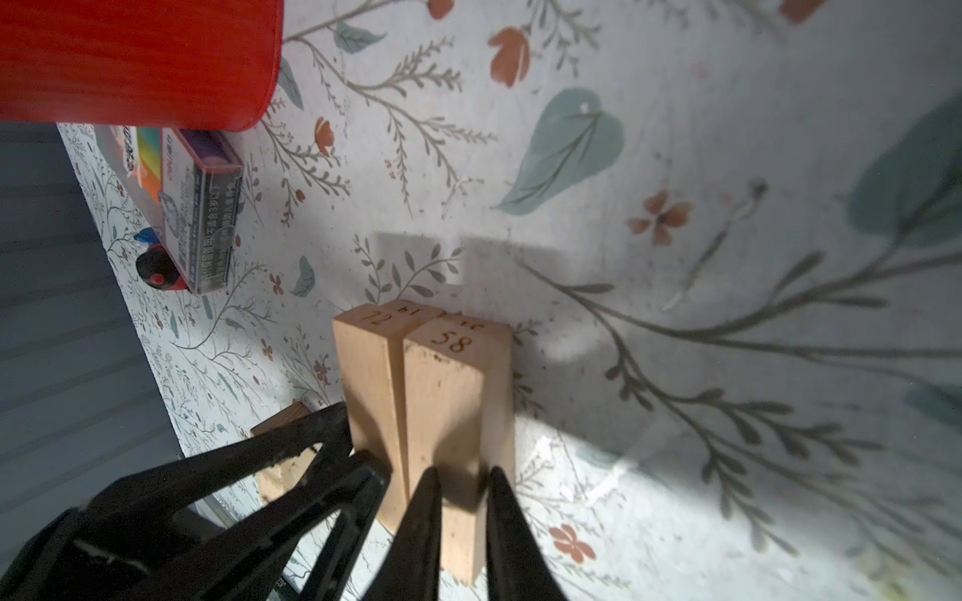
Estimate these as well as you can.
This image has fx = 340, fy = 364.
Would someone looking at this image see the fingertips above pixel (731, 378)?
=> no
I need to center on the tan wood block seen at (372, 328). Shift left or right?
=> left
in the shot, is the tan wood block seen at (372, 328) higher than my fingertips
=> yes
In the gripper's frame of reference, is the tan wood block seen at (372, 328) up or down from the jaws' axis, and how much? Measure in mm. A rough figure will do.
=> up by 36
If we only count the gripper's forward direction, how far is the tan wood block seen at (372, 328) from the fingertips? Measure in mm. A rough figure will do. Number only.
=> 20
